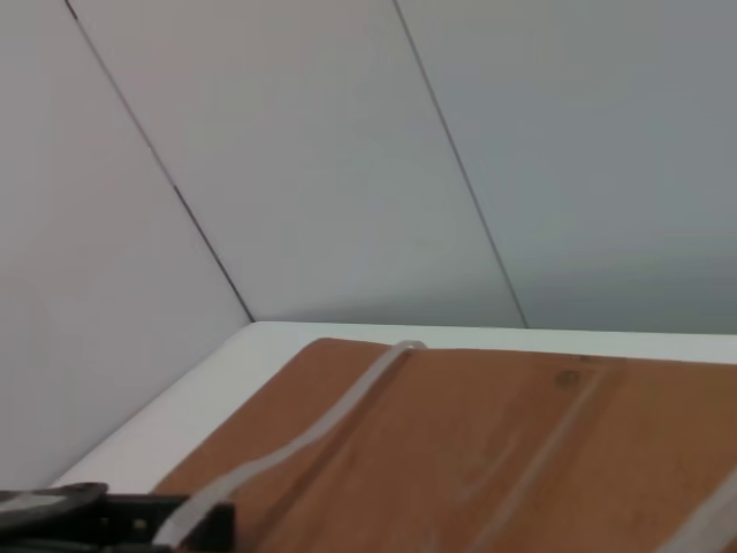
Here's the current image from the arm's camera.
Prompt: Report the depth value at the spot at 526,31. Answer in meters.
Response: Roughly 0.528 m

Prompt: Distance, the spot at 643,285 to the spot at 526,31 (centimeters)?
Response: Roughly 22.9 cm

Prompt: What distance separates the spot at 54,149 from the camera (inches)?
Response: Roughly 31.3 in

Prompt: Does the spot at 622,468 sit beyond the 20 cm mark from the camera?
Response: Yes

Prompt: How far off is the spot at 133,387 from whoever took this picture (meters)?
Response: Roughly 0.859 m

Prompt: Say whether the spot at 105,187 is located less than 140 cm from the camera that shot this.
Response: Yes

